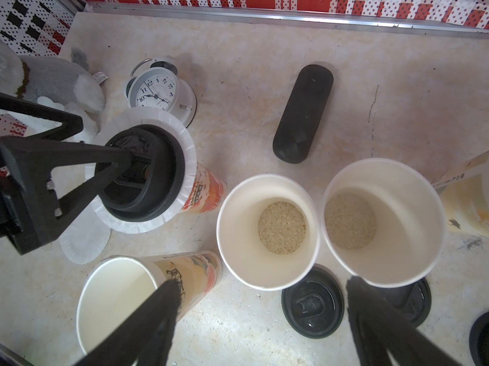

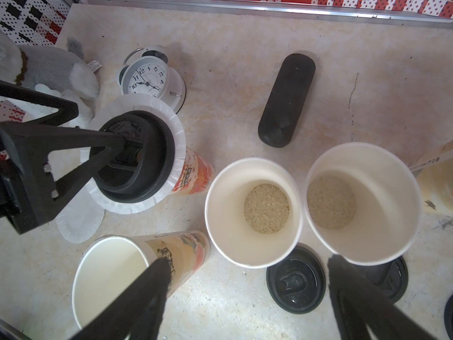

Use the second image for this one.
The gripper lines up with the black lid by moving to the left.
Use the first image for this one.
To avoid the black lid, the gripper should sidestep right.
